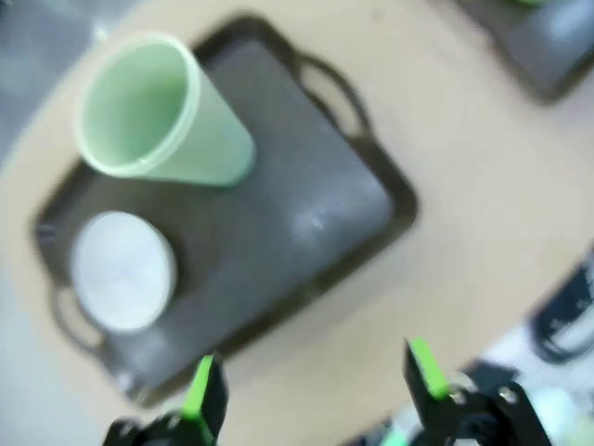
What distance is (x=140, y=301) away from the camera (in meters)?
0.31

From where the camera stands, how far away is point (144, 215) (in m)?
0.32

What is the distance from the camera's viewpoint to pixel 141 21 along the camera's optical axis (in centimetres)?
31.1

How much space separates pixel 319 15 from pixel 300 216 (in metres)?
0.21

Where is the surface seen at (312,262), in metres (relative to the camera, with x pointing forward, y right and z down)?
(0.312, 0.019, 0.030)

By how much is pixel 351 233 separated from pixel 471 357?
7.81 inches

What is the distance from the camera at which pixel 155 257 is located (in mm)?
303

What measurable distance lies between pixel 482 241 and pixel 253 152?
0.818 feet

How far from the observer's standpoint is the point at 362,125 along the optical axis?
0.31m

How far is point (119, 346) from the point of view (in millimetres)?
321

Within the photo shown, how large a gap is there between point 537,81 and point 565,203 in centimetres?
15.0

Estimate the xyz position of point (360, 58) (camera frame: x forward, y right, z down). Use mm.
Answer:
(308, 70, -175)

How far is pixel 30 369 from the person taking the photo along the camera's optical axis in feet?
1.10

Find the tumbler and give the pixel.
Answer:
[159, 117]

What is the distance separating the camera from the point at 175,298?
318 millimetres
